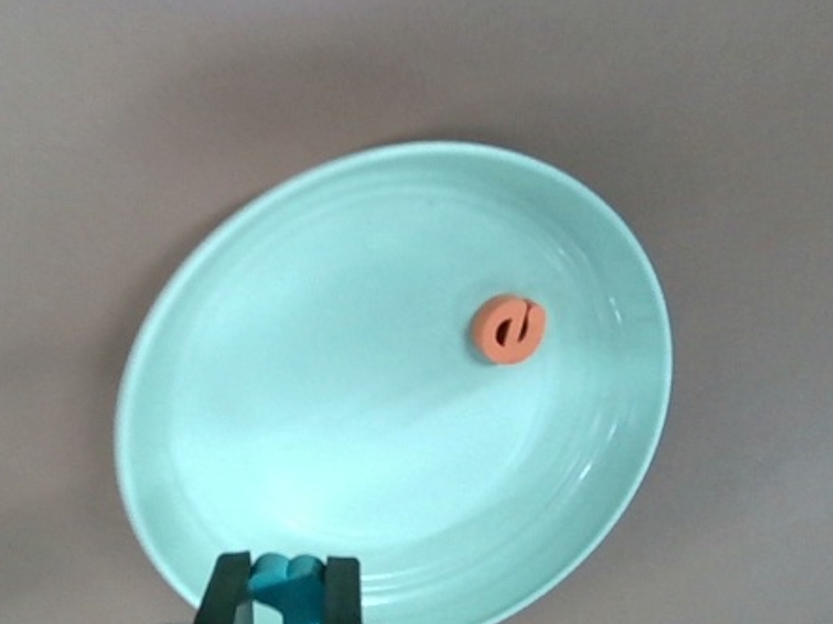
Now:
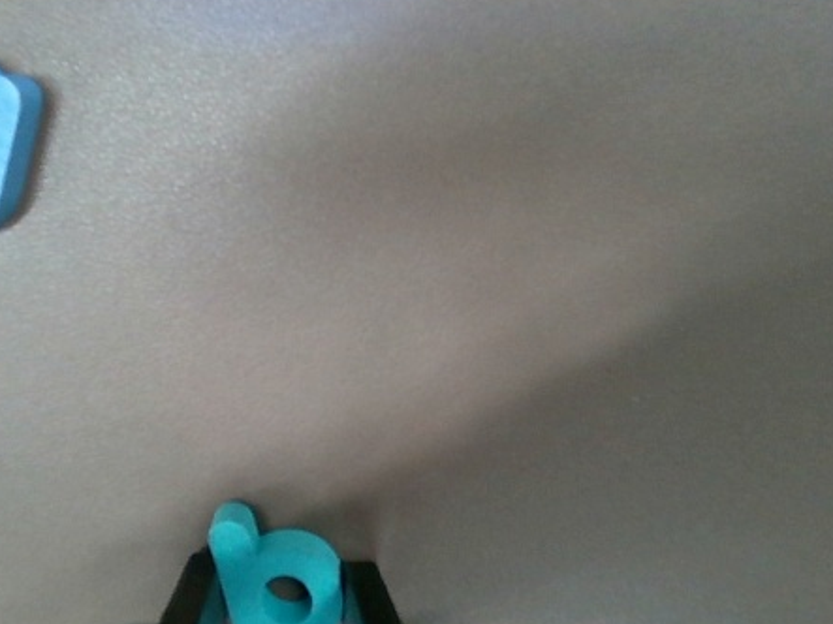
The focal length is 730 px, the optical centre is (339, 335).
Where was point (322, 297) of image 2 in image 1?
out of view
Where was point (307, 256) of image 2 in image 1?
out of view
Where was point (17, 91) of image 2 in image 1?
out of view
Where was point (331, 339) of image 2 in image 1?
out of view
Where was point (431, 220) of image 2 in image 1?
out of view
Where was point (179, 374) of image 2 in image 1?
out of view
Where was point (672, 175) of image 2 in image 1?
out of view
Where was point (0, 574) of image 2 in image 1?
out of view
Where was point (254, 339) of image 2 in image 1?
out of view
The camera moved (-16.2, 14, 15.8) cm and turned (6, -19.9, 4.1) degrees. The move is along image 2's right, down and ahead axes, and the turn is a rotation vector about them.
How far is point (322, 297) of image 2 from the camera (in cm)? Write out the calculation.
Same point in image 1: out of view, so can't triangulate
Estimated depth ≈ 14.0 cm
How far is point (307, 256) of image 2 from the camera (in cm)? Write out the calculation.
Same point in image 1: out of view, so can't triangulate
Estimated depth ≈ 13.8 cm
